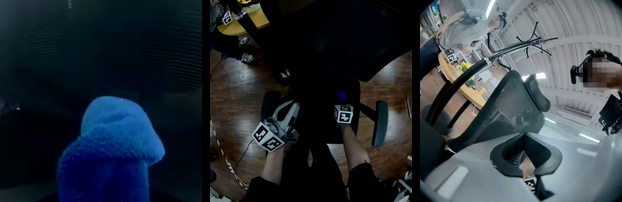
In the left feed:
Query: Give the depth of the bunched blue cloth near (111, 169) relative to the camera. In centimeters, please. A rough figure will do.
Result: approx. 6 centimeters
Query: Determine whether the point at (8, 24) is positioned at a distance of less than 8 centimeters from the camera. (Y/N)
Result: N
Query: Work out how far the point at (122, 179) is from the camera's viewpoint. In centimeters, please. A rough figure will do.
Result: approx. 6 centimeters
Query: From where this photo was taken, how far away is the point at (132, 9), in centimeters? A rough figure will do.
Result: approx. 12 centimeters
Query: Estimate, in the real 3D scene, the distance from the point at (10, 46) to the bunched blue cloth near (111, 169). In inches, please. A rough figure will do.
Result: approx. 10 inches
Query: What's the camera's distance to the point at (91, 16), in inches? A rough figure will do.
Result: approx. 6 inches
